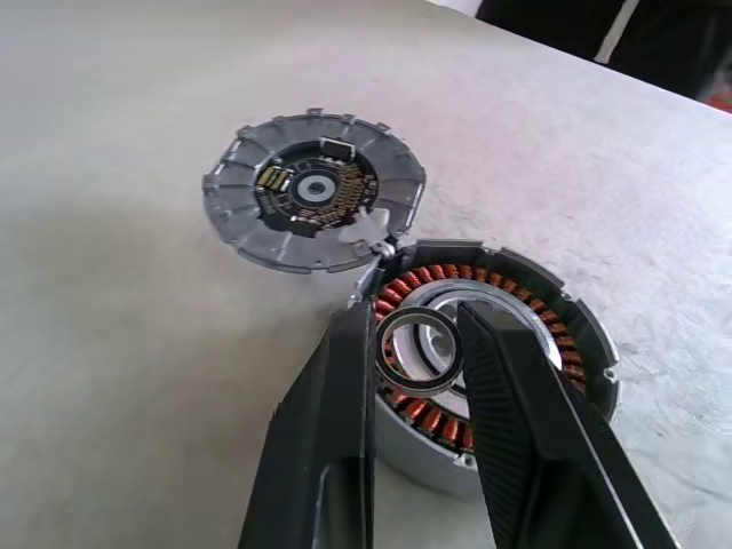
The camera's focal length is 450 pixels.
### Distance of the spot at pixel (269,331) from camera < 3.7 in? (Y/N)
N

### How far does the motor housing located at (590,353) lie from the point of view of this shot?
6.0 in

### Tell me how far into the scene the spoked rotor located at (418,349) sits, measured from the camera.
5.6 in

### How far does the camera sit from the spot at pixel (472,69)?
14.4 in

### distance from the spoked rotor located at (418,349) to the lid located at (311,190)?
3.4 in

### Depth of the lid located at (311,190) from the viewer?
7.5 in

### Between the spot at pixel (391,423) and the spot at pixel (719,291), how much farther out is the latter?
3.5 in

